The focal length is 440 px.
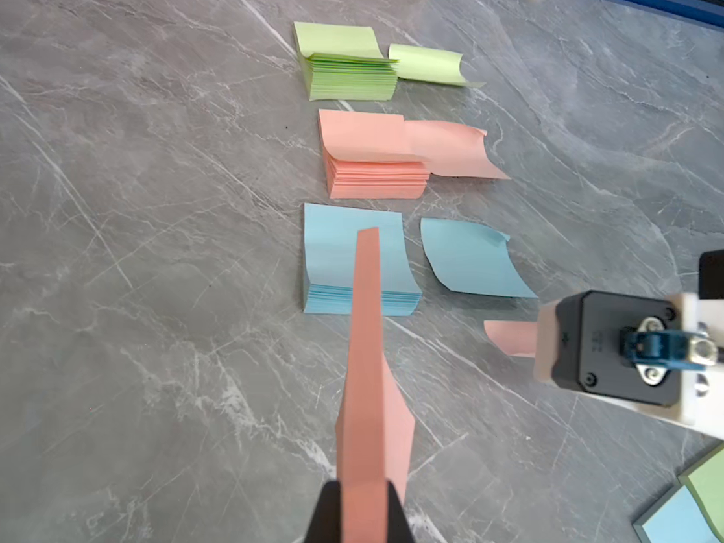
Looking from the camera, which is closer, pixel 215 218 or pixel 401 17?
pixel 215 218

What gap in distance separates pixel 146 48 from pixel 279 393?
271 millimetres

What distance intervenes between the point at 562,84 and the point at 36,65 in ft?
1.589

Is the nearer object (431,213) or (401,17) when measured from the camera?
(431,213)

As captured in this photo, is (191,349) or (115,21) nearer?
(191,349)

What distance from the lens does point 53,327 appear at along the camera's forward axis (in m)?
0.248

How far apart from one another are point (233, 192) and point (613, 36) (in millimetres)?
521

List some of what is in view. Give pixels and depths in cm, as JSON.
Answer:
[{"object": "pink page", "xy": [455, 149], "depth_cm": 38.7}, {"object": "green page", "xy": [427, 64], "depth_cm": 40.7}]

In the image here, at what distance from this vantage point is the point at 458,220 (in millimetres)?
362

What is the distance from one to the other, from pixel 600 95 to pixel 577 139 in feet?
0.280

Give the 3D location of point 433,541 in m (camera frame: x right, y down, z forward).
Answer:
(0.042, 0.149, 0.263)

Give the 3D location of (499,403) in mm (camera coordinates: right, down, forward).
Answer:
(96, 86, 308)

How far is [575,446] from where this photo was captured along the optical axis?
31.2 centimetres

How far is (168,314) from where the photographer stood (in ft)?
0.879

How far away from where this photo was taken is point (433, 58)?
1.343 ft

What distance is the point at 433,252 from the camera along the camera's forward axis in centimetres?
33.9

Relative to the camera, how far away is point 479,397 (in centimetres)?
30.6

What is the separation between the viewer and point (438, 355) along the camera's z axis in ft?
1.014
